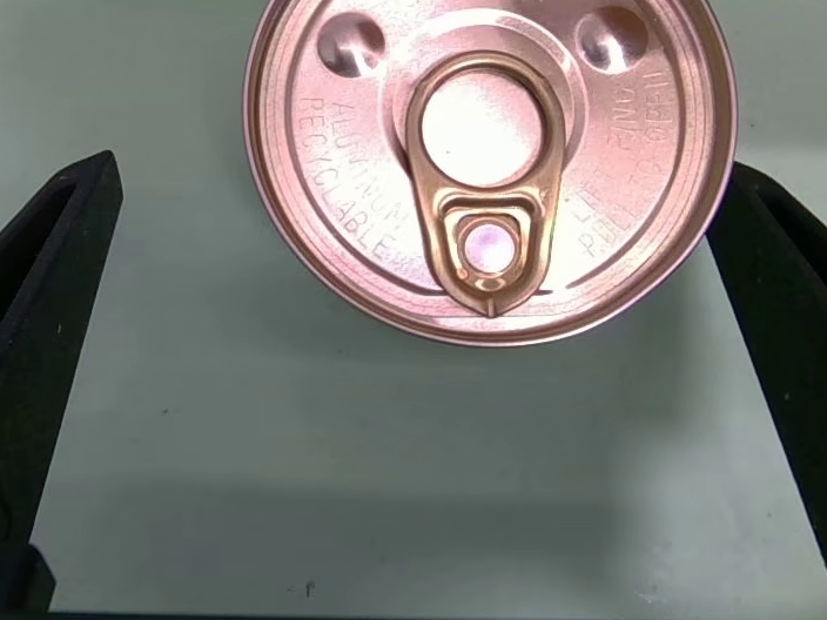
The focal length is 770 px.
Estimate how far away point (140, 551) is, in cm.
13.8
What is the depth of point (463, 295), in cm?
10.2
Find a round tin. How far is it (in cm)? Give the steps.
Pixel: (489, 109)
Edge pixels: (244, 110), (735, 110)
Apparent span = 735 − 244 = 491 px
True span ≈ 6.8 cm
Distance = focal length × true span ÷ apparent span = 770 × 6.8 ÷ 491 = 10.7 cm
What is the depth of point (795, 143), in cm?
14.6
